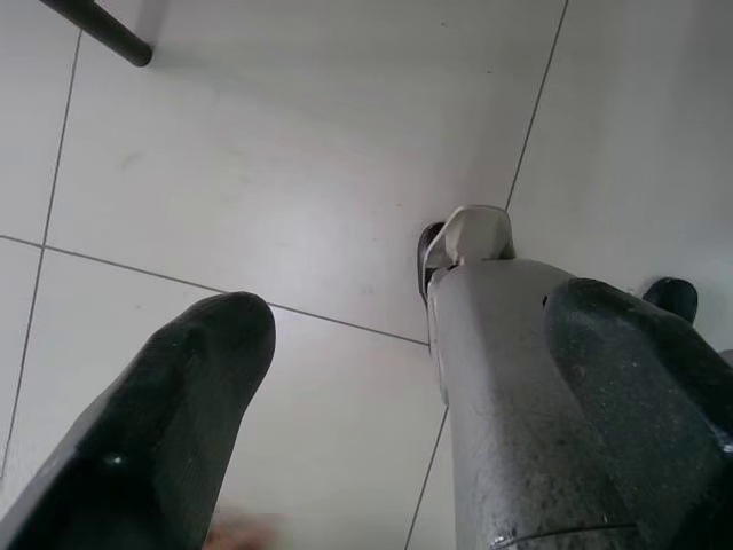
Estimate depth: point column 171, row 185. approximately 23.7 inches
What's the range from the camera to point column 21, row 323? approximately 24.9 inches
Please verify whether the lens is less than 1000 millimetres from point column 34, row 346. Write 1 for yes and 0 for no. 1
